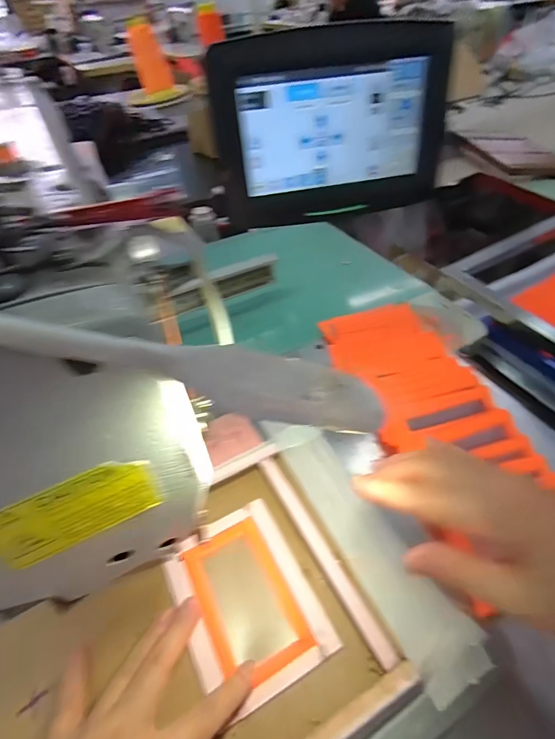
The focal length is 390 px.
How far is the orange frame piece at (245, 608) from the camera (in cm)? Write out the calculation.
Endpoints: (208, 536), (277, 673)
True size ≈ 11.5 cm
Size in pixels = √((277 - 208)² + (673 - 536)²) = 153 px
Distance = focal length · true size / size in pixels = 390 · 11.5 / 153 = 29.3 cm
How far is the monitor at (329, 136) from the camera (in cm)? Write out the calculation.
Endpoints: (211, 120), (445, 120)
True size ≈ 20.0 cm
Size in pixels = 445 - 211 = 234 px
Distance = focal length · true size / size in pixels = 390 · 20.0 / 234 = 33.3 cm
